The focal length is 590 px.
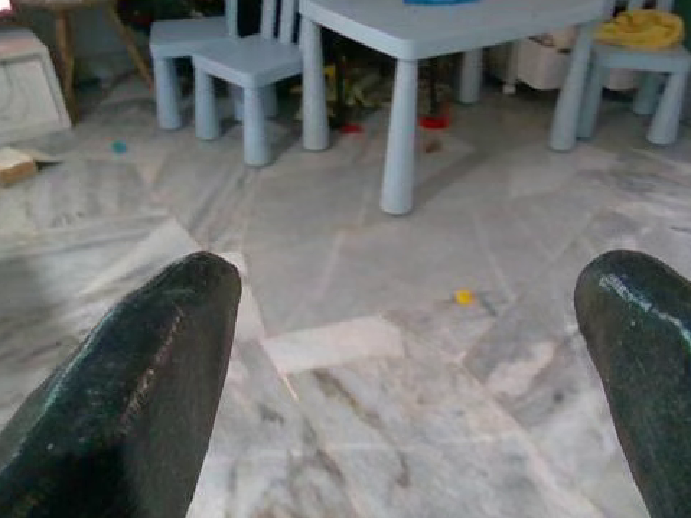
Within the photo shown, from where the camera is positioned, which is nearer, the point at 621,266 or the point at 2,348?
the point at 621,266

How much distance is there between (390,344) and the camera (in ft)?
3.871

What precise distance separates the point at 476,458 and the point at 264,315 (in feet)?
1.681

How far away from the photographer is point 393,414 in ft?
3.431

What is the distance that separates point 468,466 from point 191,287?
0.974 m

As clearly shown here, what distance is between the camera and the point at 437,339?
118.8 cm

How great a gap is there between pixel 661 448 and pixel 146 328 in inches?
2.62

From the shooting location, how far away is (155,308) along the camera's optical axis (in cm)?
7.5

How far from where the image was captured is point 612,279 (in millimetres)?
90

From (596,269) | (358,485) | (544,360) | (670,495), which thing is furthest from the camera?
(544,360)

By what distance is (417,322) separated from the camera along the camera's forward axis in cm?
122.9

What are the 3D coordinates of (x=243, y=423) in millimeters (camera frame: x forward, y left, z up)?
(1030, 177, -283)

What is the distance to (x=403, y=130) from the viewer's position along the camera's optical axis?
1406 millimetres

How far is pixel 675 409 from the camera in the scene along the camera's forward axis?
0.072 metres

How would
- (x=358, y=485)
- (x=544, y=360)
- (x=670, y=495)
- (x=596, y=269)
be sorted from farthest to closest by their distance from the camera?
(x=544, y=360)
(x=358, y=485)
(x=596, y=269)
(x=670, y=495)

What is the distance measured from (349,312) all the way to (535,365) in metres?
0.387

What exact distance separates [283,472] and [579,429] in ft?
1.681

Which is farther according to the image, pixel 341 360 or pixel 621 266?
pixel 341 360

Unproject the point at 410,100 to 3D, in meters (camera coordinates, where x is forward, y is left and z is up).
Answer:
(1.369, -0.151, 0.372)

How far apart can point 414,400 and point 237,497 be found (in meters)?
0.346

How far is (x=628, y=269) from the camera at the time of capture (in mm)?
90

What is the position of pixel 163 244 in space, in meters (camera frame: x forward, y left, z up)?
(1.435, 0.439, 0.036)

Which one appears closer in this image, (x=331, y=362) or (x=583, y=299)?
(x=583, y=299)
